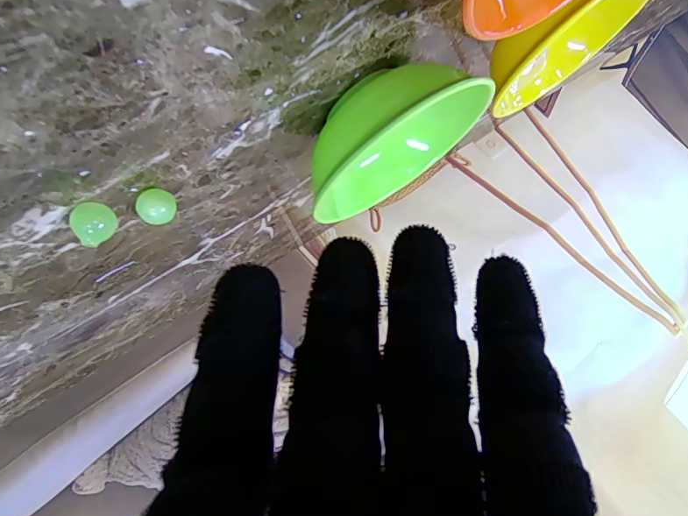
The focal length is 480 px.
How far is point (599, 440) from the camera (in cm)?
69.6
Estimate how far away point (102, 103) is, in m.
0.181
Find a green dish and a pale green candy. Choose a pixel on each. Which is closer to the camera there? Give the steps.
Green dish: pixel (408, 111), depth ≈ 26.0 cm
Pale green candy: pixel (93, 221), depth ≈ 22.9 cm
Depths: 22.9 < 26.0
Answer: pale green candy
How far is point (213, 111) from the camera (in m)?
0.232
